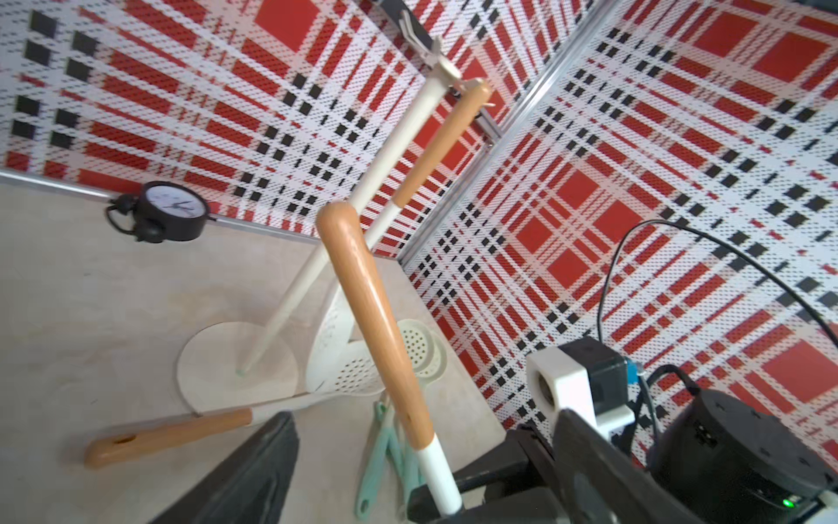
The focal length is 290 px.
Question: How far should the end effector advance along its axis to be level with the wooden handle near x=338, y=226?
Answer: 59 mm

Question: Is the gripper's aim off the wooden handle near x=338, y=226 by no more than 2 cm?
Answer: No

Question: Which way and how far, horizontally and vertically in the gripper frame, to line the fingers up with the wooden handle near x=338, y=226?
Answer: Left 37 mm, up 42 mm

